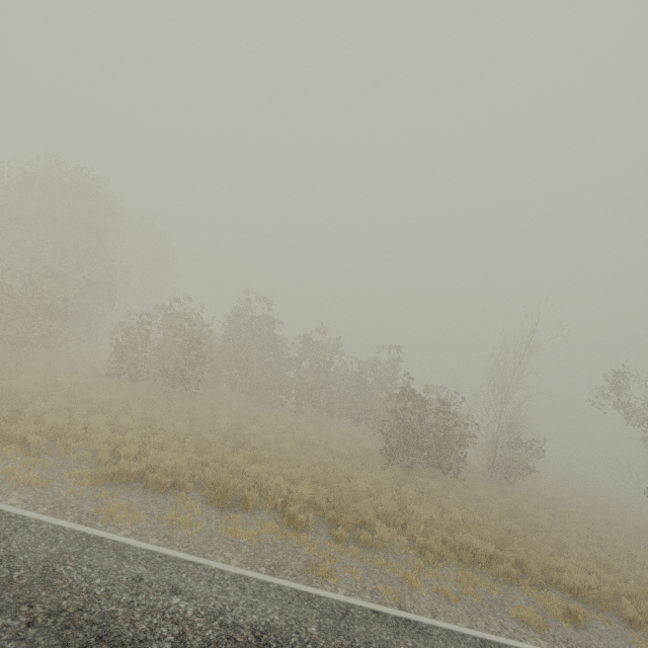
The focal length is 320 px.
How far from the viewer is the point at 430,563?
7.84 meters

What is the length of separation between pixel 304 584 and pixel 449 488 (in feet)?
39.4

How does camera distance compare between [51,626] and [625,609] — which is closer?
[51,626]

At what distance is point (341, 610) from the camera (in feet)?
16.8

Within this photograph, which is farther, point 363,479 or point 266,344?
point 266,344

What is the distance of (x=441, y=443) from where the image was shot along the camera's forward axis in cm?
1658

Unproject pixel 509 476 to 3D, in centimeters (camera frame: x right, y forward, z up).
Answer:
(1174, 2047, -963)

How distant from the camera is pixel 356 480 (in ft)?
40.7

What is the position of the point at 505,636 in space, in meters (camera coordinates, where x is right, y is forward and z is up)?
(3.32, 5.92, -5.71)

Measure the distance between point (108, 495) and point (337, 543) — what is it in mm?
4956

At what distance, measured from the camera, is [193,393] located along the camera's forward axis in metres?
18.2

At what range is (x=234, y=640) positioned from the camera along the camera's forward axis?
13.0 feet

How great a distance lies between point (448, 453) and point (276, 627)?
47.3ft

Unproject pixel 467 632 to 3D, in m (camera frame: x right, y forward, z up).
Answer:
(2.44, 5.52, -5.26)

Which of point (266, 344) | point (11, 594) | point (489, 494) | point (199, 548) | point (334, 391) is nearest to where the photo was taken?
point (11, 594)

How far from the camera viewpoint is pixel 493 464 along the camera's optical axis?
20.3 m

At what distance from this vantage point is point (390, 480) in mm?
13086

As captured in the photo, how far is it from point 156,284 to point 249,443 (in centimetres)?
3475

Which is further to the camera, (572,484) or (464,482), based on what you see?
(572,484)

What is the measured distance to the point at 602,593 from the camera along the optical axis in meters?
8.15

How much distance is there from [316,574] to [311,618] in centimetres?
136

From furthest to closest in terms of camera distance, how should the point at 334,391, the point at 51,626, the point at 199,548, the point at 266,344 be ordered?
the point at 334,391 → the point at 266,344 → the point at 199,548 → the point at 51,626

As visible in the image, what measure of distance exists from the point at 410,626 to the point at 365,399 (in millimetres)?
19887
